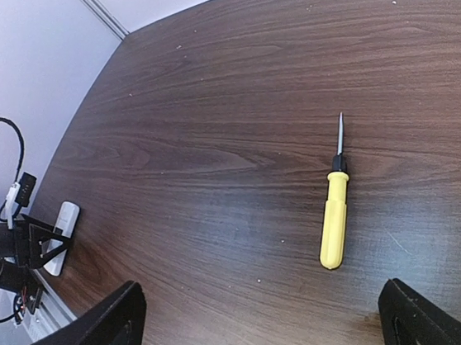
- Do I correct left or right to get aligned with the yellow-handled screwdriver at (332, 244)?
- Right
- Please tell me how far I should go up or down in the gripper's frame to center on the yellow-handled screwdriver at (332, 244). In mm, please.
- Down 64 millimetres
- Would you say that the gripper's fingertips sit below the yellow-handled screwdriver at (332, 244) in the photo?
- Yes
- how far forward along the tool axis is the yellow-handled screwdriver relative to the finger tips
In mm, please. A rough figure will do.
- Roughly 100 millimetres
